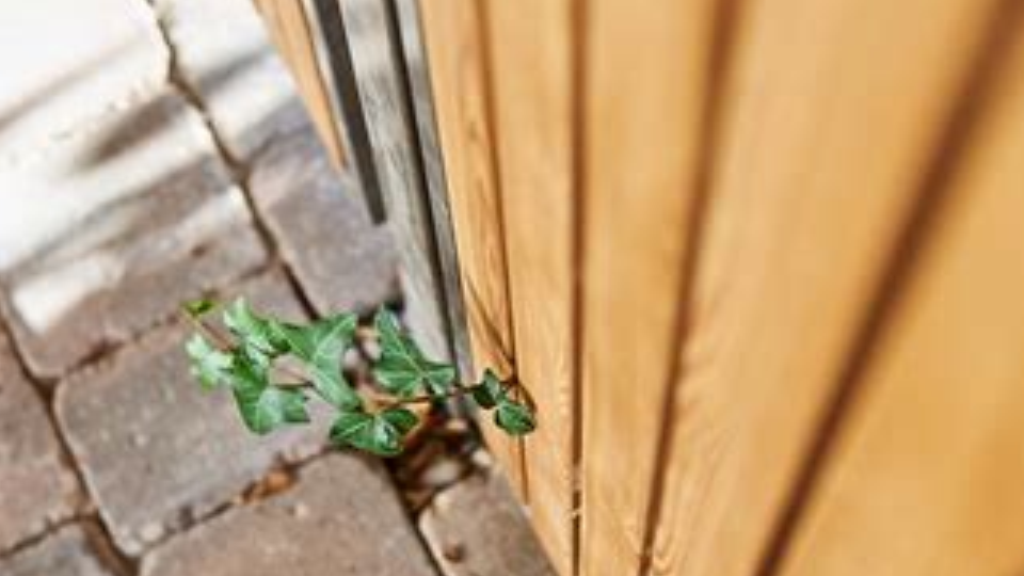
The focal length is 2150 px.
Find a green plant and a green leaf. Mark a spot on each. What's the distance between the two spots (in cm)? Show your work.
Green plant: at (318, 372), depth: about 92.7 cm
Green leaf: at (324, 356), depth: about 92.4 cm
Difference in the image plane: about 0.8 cm
Depth difference = 92.7 - 92.4 = 0.3 cm
Distance = sqrt(difference in the image plane^2 + depth difference^2) = sqrt(0.8^2 + 0.3^2) = 0.9 cm
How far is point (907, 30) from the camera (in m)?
0.515
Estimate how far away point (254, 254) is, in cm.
110.8
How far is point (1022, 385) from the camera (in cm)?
53.7
